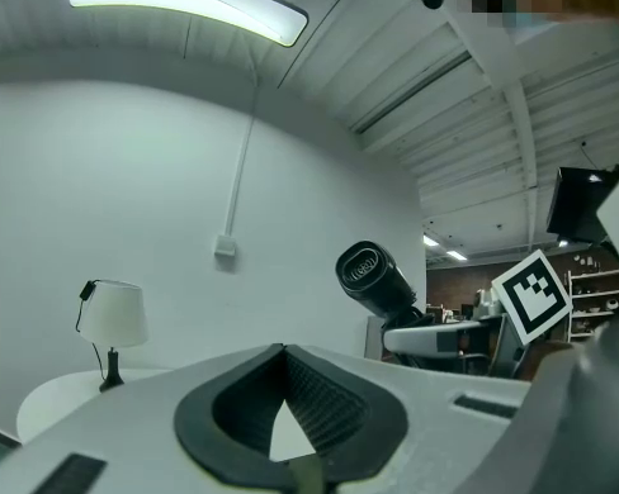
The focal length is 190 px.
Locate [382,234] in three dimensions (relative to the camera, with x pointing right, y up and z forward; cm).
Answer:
(58.6, 9.9, 151.5)

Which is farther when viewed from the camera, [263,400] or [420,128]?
[420,128]

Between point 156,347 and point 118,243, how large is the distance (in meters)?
0.469

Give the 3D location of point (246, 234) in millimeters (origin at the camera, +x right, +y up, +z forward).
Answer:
(-304, 61, 895)

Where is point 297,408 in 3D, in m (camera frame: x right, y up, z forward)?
(-0.004, -0.088, 0.085)

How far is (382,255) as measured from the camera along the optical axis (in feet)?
0.667

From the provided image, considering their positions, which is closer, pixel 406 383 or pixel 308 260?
pixel 406 383

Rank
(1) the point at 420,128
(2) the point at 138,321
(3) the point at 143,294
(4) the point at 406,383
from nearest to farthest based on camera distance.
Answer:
(4) the point at 406,383 → (2) the point at 138,321 → (3) the point at 143,294 → (1) the point at 420,128

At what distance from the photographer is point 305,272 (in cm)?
104.8

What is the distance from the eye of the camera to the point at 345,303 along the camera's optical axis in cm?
118.2

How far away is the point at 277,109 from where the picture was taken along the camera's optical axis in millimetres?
1147

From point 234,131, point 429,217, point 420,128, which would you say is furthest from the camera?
point 429,217

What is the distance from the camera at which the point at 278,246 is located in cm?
98.3

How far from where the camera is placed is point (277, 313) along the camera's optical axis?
91.7 centimetres

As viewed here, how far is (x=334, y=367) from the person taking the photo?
0.078 meters

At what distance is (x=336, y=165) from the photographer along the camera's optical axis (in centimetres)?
135.2

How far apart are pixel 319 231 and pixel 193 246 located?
2.294ft

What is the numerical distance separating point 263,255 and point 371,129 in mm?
1467

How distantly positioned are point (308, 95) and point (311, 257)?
1247 mm

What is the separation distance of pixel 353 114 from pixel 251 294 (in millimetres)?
1599

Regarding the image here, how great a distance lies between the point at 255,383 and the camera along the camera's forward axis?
0.239 feet

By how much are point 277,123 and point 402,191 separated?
138.9cm

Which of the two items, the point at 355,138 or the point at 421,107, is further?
the point at 355,138
